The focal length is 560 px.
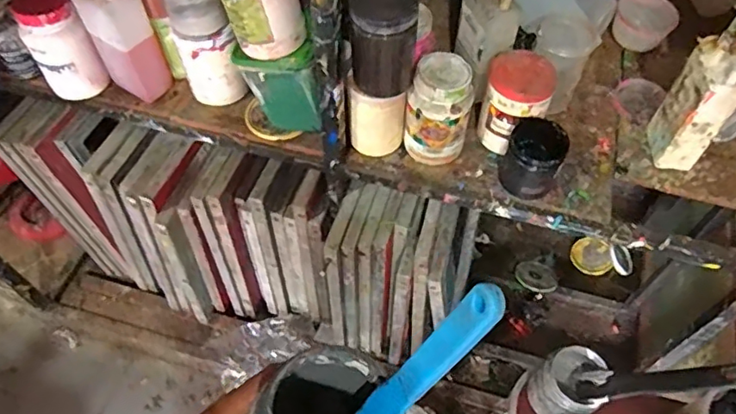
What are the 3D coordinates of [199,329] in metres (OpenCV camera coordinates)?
(-0.414, 0.302, 1.419)

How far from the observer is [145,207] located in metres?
1.026

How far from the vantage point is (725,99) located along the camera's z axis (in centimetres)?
76.4

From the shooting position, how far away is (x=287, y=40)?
2.571ft

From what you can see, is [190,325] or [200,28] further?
[190,325]

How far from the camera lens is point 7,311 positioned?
152.9 cm

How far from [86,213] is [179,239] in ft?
0.855

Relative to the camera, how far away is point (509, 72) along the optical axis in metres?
0.821

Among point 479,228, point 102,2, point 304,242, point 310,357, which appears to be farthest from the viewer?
point 479,228

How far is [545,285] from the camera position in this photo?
148.8cm

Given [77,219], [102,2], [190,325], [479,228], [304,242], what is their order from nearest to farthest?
[102,2] → [304,242] → [77,219] → [190,325] → [479,228]

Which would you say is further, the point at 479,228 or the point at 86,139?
the point at 479,228

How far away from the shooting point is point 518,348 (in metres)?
1.448

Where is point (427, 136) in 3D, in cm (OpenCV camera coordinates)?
(9.0, -10.7, 85.0)

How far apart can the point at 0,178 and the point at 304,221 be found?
89.9 cm

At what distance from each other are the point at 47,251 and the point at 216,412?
52.35 inches

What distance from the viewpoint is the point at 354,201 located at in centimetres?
99.7

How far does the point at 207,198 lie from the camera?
100.6 cm

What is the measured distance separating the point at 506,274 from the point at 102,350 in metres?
1.081

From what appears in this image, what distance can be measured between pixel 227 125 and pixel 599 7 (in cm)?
70.1

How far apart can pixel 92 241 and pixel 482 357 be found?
97.3 centimetres

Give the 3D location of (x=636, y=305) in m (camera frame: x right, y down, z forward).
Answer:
(0.676, 0.248, 1.393)

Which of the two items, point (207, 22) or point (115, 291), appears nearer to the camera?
point (207, 22)
